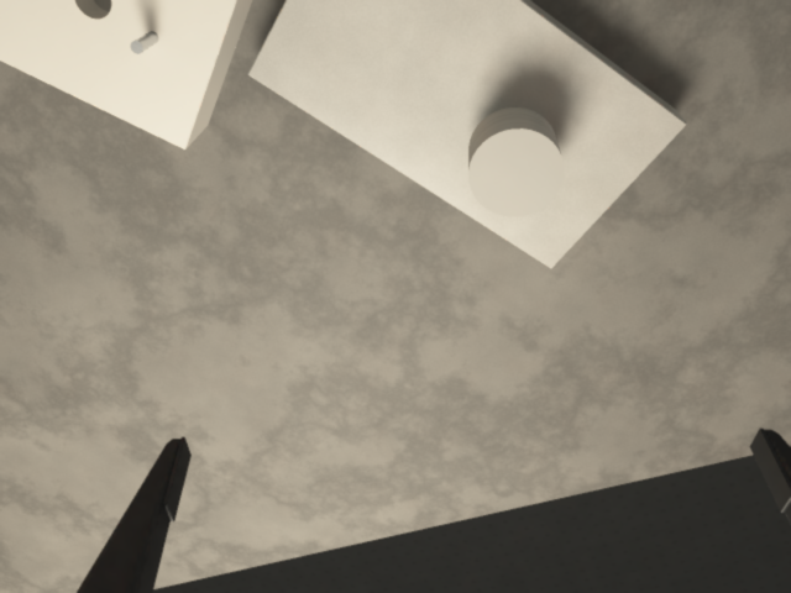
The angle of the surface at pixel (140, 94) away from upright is 90°.
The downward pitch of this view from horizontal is 56°.
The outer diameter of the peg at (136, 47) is 0.5 cm.
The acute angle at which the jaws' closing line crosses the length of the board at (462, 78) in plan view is 34°.
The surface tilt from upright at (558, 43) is 90°.
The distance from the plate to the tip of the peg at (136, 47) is 1.7 cm.
